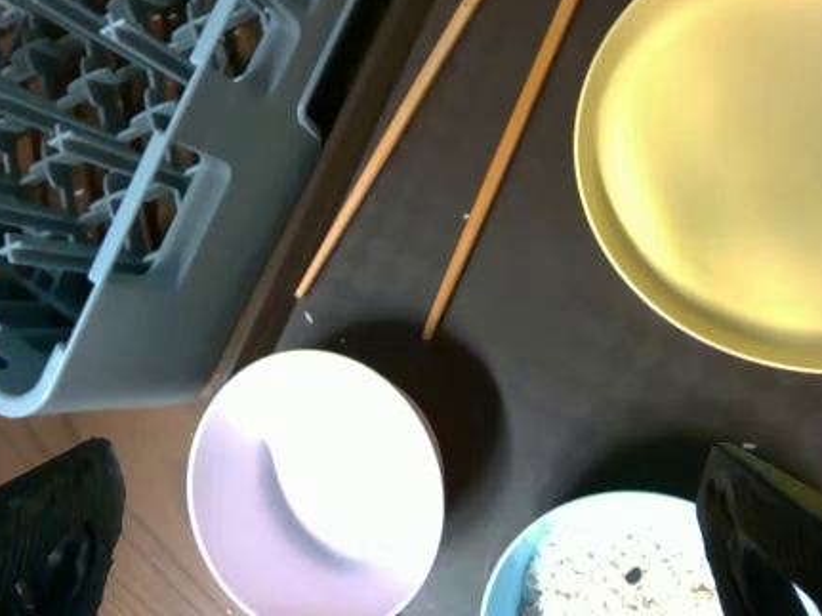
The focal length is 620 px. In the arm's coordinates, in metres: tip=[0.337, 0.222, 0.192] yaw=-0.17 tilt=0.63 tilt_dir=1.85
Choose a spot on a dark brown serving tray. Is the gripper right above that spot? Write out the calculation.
Dark brown serving tray: pixel (563, 369)
Spot straight below the gripper: (534, 400)
Gap right in the picture ≈ 0.014 m
Gap up in the picture ≈ 0.015 m
Picture right, in the arm's axes = (cos(yaw), sin(yaw)) = (cos(-0.17), sin(-0.17)) = (0.986, -0.169)
Picture up, in the arm's axes = (-sin(yaw), cos(yaw)) = (0.169, 0.986)
Move = gap right × picture right + gap up × picture up = 0.014 × (0.986, -0.169) + 0.015 × (0.169, 0.986) = (0.016, 0.012) m
New position = tip + move = (0.337, 0.222) + (0.016, 0.012) = (0.353, 0.234) m
Length of the move = √(0.016² + 0.012²) = 0.02000 m
Lined up (within 0.02 m)? 0.02000 ≥ 0.02, so no
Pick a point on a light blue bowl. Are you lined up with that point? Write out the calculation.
Light blue bowl: pixel (618, 569)
Spot straight below the gripper: (534, 400)
Gap right in the picture ≈ 0.034 m
Gap up in the picture ≈ -0.067 m
Picture right, in the arm's axes = (cos(yaw), sin(yaw)) = (cos(-0.17), sin(-0.17)) = (0.986, -0.169)
Picture up, in the arm's axes = (-sin(yaw), cos(yaw)) = (0.169, 0.986)
Move = gap right × picture right + gap up × picture up = 0.034 × (0.986, -0.169) + (-0.067) × (0.169, 0.986) = (0.022, -0.072) m
New position = tip + move = (0.337, 0.222) + (0.022, -0.072) = (0.359, 0.150) m
Length of the move = √(0.022² + (-0.072)²) = 0.075 m
Lined up (within 0.02 m)? 0.075 ≥ 0.02, so no
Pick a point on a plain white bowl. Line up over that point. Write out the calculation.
Plain white bowl: pixel (313, 483)
Spot straight below the gripper: (534, 400)
Gap right in the picture ≈ -0.107 m
Gap up in the picture ≈ -0.043 m
Picture right, in the arm's axes = (cos(yaw), sin(yaw)) = (cos(-0.17), sin(-0.17)) = (0.986, -0.169)
Picture up, in the arm's axes = (-sin(yaw), cos(yaw)) = (0.169, 0.986)
Move = gap right × picture right + gap up × picture up = -0.107 × (0.986, -0.169) + (-0.043) × (0.169, 0.986) = (-0.113, -0.024) m
New position = tip + move = (0.337, 0.222) + (-0.113, -0.024) = (0.224, 0.198) m
Length of the move = √((-0.113)² + (-0.024)²) = 0.116 m
Lined up before moving (within 0.02 m)? 0.116 ≥ 0.02, so no
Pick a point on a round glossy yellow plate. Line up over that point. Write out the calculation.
Round glossy yellow plate: pixel (807, 140)
Spot straight below the gripper: (534, 400)
Gap right in the picture ≈ 0.115 m
Gap up in the picture ≈ 0.110 m
Picture right, in the arm's axes = (cos(yaw), sin(yaw)) = (cos(-0.17), sin(-0.17)) = (0.986, -0.169)
Picture up, in the arm's axes = (-sin(yaw), cos(yaw)) = (0.169, 0.986)
Move = gap right × picture right + gap up × picture up = 0.115 × (0.986, -0.169) + 0.110 × (0.169, 0.986) = (0.132, 0.089) m
New position = tip + move = (0.337, 0.222) + (0.132, 0.089) = (0.469, 0.311) m
Length of the move = √(0.132² + 0.089²) = 0.159 m
Lined up before moving (within 0.02 m)? 0.159 ≥ 0.02, so no
